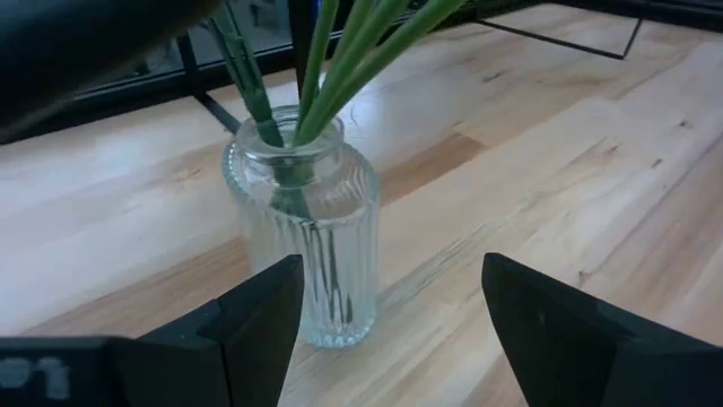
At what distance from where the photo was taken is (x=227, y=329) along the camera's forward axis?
0.06 meters

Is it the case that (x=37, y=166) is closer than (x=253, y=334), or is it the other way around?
(x=253, y=334)

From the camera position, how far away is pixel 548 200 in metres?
0.22

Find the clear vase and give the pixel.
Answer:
(302, 231)

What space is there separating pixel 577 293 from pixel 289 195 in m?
0.08

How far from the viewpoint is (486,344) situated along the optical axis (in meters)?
0.15

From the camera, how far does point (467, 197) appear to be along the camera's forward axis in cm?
22.6

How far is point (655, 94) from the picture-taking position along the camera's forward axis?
0.35 metres

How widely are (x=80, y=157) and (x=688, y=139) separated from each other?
0.45m

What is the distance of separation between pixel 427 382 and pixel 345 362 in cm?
3.3

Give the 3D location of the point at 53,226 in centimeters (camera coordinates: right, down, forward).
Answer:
(-17.3, 1.1, 20.2)

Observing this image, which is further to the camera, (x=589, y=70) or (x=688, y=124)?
(x=589, y=70)

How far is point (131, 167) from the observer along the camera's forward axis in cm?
24.5

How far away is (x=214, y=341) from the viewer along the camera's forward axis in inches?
2.32

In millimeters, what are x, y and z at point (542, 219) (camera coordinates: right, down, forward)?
(104, 8, 211)

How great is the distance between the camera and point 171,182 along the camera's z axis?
23.3 cm

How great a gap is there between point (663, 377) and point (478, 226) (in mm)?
159

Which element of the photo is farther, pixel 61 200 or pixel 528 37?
pixel 528 37
